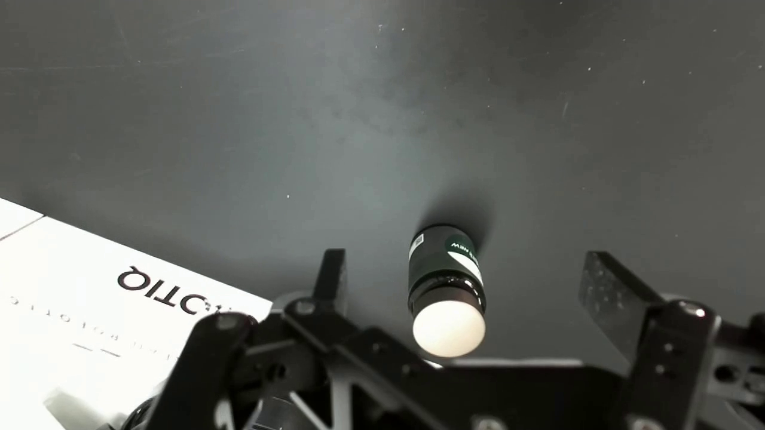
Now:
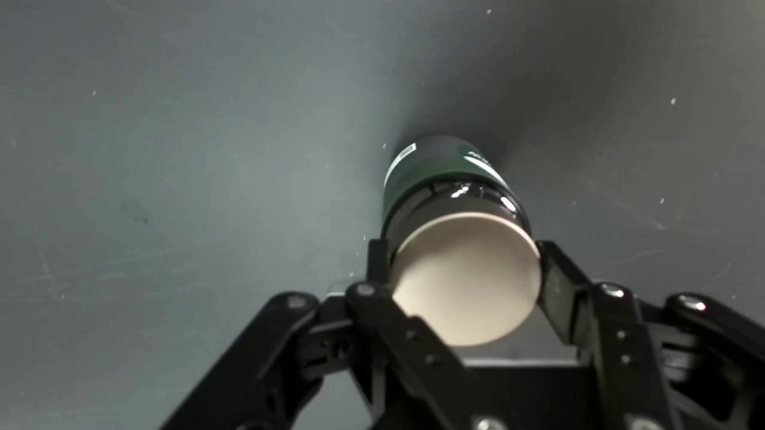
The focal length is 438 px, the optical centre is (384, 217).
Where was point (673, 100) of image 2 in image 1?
out of view
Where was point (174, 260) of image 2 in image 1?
[228, 21]
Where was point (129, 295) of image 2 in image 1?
[193, 58]
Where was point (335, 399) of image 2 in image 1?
[368, 149]
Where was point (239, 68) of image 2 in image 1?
out of view
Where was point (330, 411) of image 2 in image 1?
[364, 162]
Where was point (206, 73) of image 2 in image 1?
out of view
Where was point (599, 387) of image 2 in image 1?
on the gripper
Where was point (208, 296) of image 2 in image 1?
[258, 55]
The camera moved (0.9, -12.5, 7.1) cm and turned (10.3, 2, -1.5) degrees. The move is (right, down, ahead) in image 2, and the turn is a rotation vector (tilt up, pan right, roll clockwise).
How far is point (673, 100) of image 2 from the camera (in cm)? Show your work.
In image 1: out of view, so can't triangulate
Estimated depth ≈ 25.8 cm
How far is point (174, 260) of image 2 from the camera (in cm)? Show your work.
In image 1: (228, 21)
Lens distortion: small
Corrected for the turn = (228, 21) rotated by (-10.3, -2, 1.5) degrees = (225, 104)
Disparity in y = 104 − 260 = -156 px
Pixels from centre = 104 − 217 = -113 px
Depth = (focal length × move down − pixels from centre × move ahead) / disparity = (438 × (-12.5) − (-113) × 7.1) / (-156) = (-5475 − (-802.3)) / (-156) = -4672.7 / (-156) = 30.0 cm
